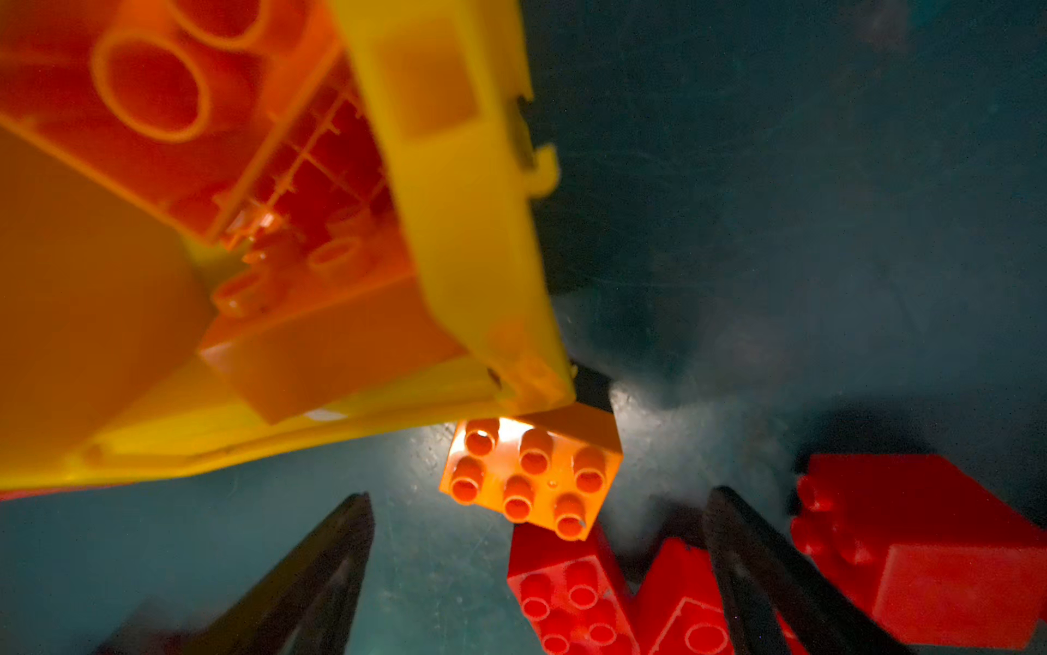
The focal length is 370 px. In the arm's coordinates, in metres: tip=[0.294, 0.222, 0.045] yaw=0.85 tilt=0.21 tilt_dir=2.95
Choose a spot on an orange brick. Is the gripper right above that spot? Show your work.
Orange brick: pixel (532, 467)
Where the gripper would land: (525, 478)
Offset right in the picture: about 0.002 m
Offset up in the picture: about 0.003 m
Picture right, in the arm's axes = (cos(yaw), sin(yaw)) = (cos(0.85), sin(0.85)) = (0.660, 0.751)
Picture up, in the arm's axes = (-sin(yaw), cos(yaw)) = (-0.751, 0.660)
Move = offset right * picture right + offset up * picture up = 0.002 * (0.660, 0.751) + 0.003 * (-0.751, 0.660) = (-0.001, 0.003) m
New position = tip + move = (0.294, 0.222) + (-0.001, 0.003) = (0.293, 0.225) m
Length of the move = sqrt((-0.001)^2 + 0.003^2) = 0.003 m
Lined up (within 0.02 m)? 0.003 < 0.02, so yes
